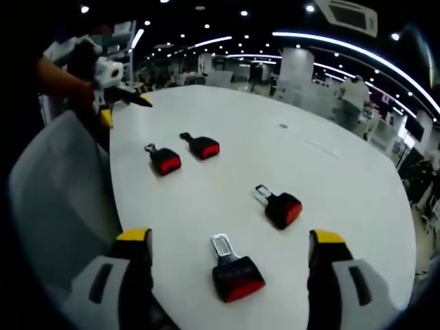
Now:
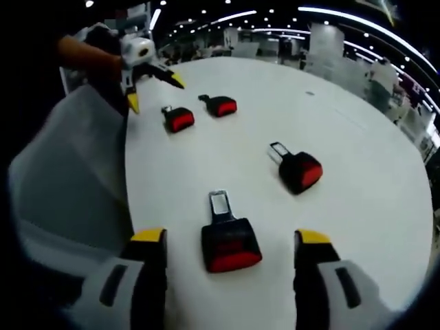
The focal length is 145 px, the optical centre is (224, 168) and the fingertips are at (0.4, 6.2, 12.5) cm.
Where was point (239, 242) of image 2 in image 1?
[248, 276]
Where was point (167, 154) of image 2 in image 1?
[159, 199]
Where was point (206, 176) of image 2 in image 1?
[203, 221]
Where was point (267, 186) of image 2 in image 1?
[256, 225]
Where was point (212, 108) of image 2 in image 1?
[195, 149]
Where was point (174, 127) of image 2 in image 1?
[162, 170]
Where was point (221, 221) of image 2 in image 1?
[226, 262]
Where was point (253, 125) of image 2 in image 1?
[235, 167]
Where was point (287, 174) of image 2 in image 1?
[272, 214]
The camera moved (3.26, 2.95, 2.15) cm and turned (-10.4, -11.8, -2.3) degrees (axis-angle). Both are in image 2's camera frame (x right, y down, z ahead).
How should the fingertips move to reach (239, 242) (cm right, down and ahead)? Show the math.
Same point in image 1: (248, 276)
Lens distortion: large, but it mostly cancels out here
Without the rotation = (248, 276) rotated by (10.4, 11.8, 2.3) degrees = (272, 245)
Disparity in x = 272 - 239 = 33 px
Pixels from centre = 272 - 224 = 48 px
Depth = (focal length * move right - pixels from centre * move ahead) / disparity = (145 * 3.26 - 48 * 2.15) / 33 = (472.7 - 103.2) / 33 = 369.5 / 33 = 11.2 cm
Right of the camera: about 1.3 cm
Down from the camera: about 6.4 cm
Offset = (right, down, depth) - fingertips = (1.3, 6.4, 11.2) - (0.4, 6.2, 12.5) = (0.9, 0.2, -1.3) cm
Between the fingers? yes
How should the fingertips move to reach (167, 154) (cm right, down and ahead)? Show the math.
Same point in image 1: (159, 199)
Lens distortion: too large to triangulate
Depth: about 22.7 cm
Right of the camera: about -9.4 cm
Down from the camera: about -2.3 cm
Offset = (right, down, depth) - fingertips = (-9.4, -2.3, 22.7) - (0.4, 6.2, 12.5) = (-9.8, -8.5, 10.2) cm
Between the fingers? no
